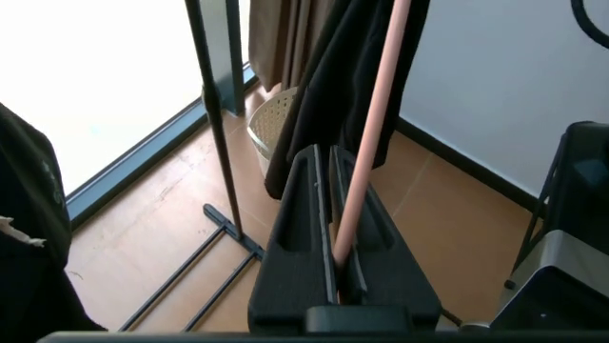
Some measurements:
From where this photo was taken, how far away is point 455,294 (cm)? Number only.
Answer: 123.5
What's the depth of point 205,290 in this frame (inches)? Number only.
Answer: 45.1
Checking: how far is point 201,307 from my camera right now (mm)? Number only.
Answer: 1114
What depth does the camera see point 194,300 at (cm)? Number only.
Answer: 112.3
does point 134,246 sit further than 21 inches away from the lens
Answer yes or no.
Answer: yes
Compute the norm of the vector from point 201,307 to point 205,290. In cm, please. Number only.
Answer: 6.0
